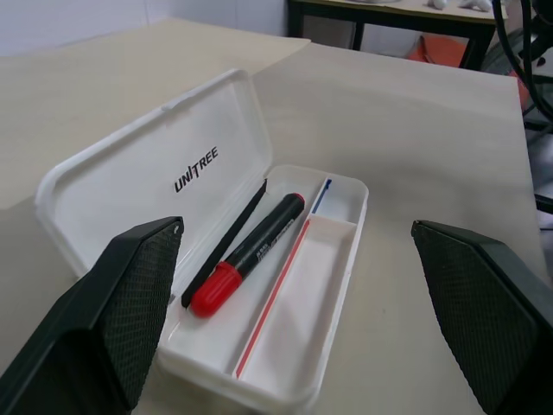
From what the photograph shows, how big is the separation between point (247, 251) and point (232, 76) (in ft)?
0.362

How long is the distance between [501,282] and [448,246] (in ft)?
0.064

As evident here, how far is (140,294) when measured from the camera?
0.071 meters

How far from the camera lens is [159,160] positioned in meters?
0.153

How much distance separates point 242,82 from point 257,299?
0.461 ft

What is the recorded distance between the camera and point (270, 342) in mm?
154

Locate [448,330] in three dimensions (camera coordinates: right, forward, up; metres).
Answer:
(0.042, 0.081, -0.029)

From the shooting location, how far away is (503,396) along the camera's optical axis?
0.062 m

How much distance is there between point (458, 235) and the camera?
0.080m

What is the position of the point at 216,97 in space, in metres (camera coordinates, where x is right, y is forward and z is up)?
(-0.035, 0.199, 0.066)

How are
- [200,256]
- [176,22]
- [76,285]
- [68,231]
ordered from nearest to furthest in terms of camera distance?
[76,285]
[68,231]
[200,256]
[176,22]

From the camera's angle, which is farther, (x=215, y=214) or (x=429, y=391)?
(x=215, y=214)

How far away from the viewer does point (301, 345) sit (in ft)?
0.509

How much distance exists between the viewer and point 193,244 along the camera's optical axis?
0.576 feet

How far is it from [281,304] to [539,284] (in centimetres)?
12.5

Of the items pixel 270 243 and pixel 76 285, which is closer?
pixel 76 285

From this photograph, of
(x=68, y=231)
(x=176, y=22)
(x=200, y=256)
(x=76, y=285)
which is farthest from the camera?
(x=176, y=22)

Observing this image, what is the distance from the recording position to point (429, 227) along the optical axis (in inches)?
3.69

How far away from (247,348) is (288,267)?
0.055m

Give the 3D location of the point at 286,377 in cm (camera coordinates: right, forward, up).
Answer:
(0.5, 14.0, -7.0)

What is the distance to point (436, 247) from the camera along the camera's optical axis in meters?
0.089

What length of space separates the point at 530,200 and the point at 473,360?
0.277 meters
